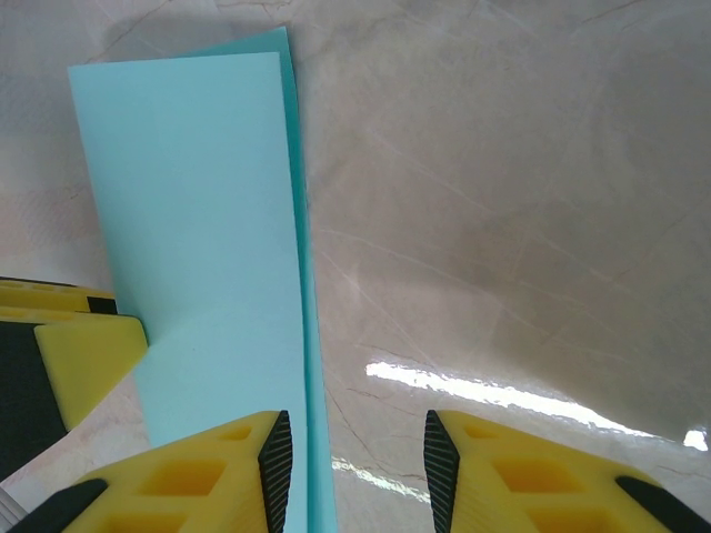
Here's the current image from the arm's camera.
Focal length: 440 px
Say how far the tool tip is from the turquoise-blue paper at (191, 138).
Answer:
Approx. 101 millimetres.
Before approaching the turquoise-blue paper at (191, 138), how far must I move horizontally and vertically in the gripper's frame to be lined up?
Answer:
51 millimetres to the left, 49 millimetres up.
